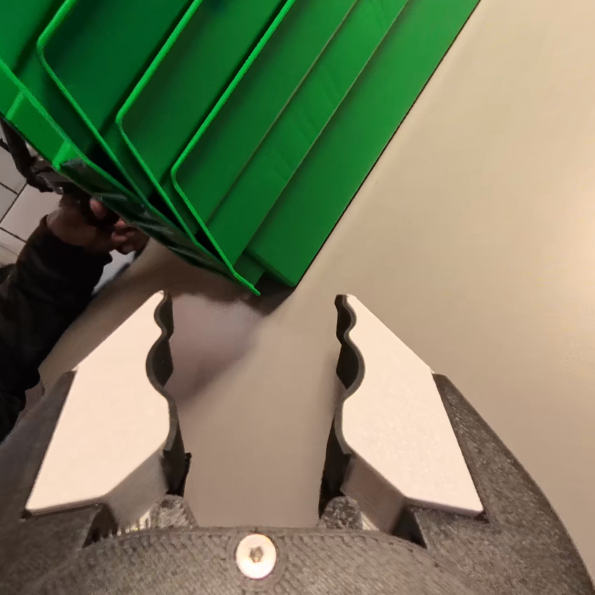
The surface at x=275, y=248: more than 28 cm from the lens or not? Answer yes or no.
No.

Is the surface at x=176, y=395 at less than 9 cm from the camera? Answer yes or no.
No.

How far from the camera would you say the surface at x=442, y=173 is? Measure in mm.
Approximately 195 mm.

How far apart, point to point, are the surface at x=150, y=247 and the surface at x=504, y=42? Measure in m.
The distance is about 0.349 m.

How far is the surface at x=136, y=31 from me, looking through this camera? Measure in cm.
The camera is 11.7 cm from the surface at x=136, y=31.

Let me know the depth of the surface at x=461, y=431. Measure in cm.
About 7.9 cm from the camera.

